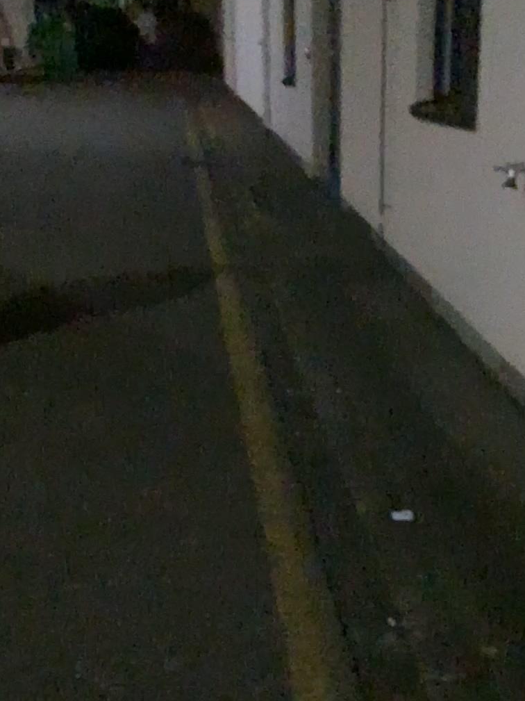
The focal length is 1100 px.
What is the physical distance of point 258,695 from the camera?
2358 millimetres

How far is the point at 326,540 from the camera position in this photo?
3074mm

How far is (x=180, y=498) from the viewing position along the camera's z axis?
3326 millimetres

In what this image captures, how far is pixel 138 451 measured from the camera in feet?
12.0

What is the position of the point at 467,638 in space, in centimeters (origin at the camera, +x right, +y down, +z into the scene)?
(47, 66, 251)

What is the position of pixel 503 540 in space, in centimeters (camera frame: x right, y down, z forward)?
(66, 52, 296)

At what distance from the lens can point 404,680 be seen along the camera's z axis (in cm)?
241

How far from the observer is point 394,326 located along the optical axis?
4898mm

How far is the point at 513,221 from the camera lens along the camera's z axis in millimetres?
3848

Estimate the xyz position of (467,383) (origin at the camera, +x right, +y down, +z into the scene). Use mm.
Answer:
(779, 126, 4159)

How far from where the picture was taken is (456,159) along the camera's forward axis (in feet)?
14.9

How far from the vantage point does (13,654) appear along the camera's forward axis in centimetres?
250
